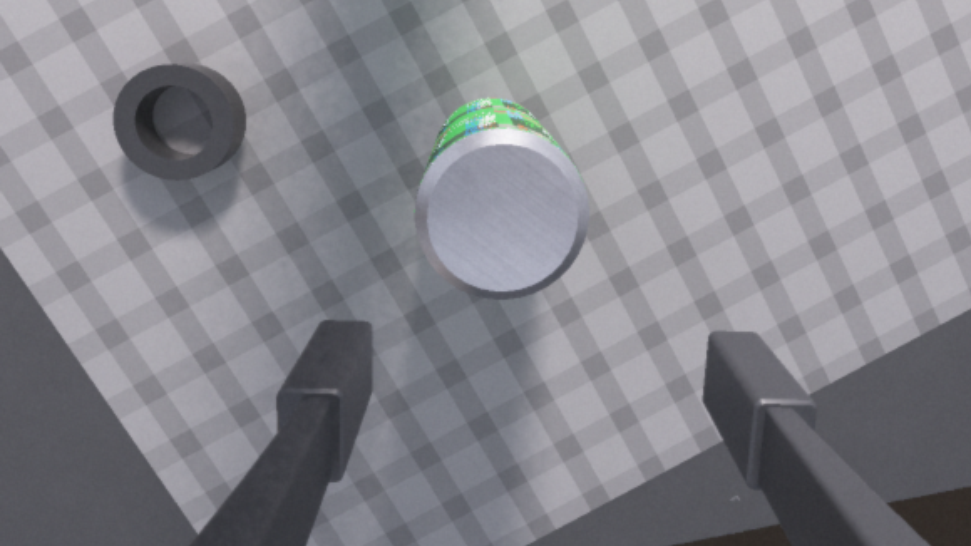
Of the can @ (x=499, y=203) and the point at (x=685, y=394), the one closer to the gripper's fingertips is the can @ (x=499, y=203).
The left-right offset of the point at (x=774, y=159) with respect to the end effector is 12.5 cm right.
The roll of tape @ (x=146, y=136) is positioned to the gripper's left.
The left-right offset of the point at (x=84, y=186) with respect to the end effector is 19.5 cm left.
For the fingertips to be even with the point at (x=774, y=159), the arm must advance 22.7 cm.
